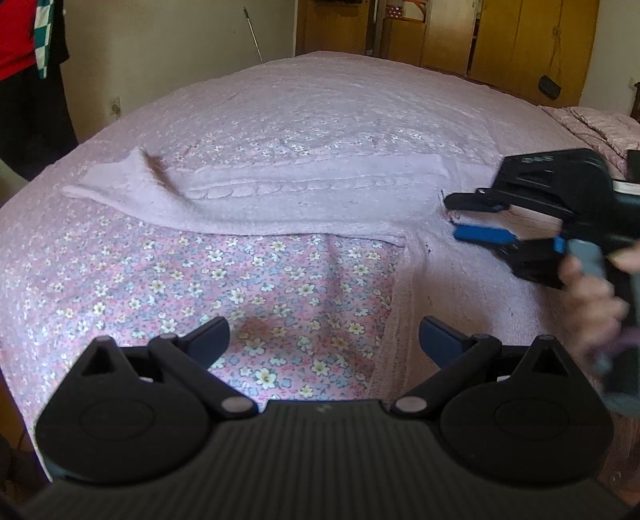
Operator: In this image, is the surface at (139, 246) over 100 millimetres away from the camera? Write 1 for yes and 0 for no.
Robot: 1
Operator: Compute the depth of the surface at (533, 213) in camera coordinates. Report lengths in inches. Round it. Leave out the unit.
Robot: 12
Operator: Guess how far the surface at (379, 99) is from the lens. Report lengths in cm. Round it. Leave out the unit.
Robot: 57
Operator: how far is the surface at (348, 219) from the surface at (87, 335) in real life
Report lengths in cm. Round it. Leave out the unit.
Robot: 23
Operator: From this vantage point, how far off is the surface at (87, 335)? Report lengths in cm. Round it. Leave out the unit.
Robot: 15
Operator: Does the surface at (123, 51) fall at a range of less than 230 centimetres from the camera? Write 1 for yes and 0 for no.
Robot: 1
